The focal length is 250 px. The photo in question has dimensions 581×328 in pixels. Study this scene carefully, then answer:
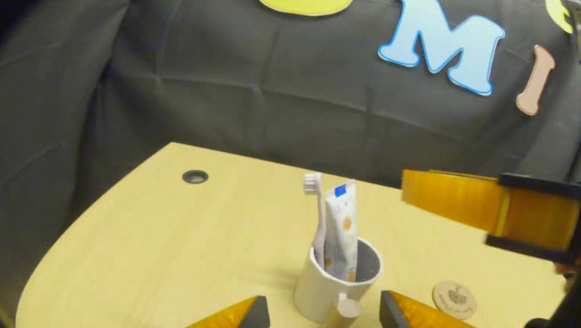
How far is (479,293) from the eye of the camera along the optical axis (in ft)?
0.954

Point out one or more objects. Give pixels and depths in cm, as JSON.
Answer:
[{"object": "toothpaste tube", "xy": [341, 227], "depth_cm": 21.3}, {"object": "wooden desk", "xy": [171, 250], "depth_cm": 31.3}, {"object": "white cup", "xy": [320, 288], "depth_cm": 21.8}, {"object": "small round coaster", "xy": [455, 299], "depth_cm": 27.8}, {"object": "wooden handle", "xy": [336, 323], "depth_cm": 17.0}]

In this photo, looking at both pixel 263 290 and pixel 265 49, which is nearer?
pixel 263 290

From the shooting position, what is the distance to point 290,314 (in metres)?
0.249

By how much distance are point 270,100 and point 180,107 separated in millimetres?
294

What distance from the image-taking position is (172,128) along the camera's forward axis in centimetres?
74.9

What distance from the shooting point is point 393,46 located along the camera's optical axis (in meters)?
0.598

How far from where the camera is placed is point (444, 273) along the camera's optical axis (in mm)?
345

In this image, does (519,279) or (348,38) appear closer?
(519,279)

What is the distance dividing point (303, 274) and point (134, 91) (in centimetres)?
83.8

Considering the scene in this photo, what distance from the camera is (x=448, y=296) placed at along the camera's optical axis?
0.287m

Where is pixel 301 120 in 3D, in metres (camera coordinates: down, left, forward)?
(-0.148, -0.031, 0.718)

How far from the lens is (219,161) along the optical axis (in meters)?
0.620

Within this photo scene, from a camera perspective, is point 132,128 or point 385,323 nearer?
point 385,323

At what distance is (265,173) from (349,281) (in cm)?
41.9

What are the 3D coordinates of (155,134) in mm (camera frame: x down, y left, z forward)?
(-127, 466, 757)

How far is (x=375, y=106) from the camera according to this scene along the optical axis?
0.683 metres

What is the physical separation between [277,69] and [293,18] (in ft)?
0.622
